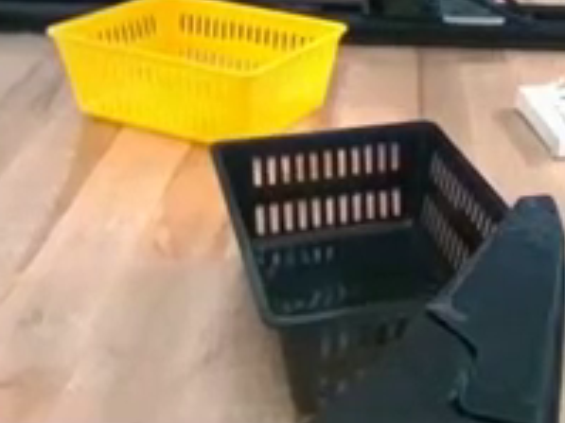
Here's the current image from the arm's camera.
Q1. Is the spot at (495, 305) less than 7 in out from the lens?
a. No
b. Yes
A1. b

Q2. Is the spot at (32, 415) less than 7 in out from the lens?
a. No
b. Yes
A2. a

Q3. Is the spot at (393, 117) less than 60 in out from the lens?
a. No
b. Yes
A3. b

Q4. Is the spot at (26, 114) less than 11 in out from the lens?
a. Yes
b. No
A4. b

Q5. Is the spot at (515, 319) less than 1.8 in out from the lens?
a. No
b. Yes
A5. a

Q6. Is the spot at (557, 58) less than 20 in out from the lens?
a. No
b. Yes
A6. a

